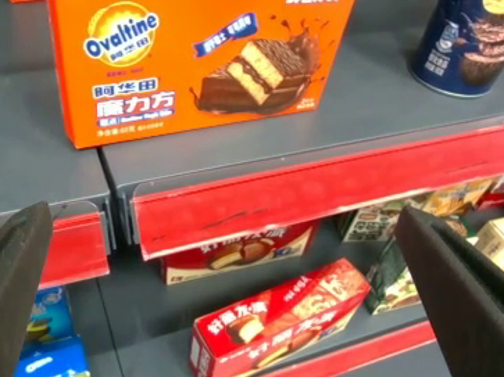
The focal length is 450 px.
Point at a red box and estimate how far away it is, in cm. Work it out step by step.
Position in the image: (267, 327)
Edge pixels: (190, 361), (368, 287)
Size in the image = √((368 − 190)² + (361 − 287)²) = 193 px
True size ≈ 24.5 cm
Depth = focal length × true size ÷ size in the image = 450 × 24.5 ÷ 193 = 57.1 cm
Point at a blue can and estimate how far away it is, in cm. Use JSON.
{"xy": [485, 15], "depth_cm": 29.7}
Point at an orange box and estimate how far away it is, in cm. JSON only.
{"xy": [186, 57], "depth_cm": 25.2}
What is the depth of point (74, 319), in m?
0.649
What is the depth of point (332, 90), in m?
0.336
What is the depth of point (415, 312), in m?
0.687
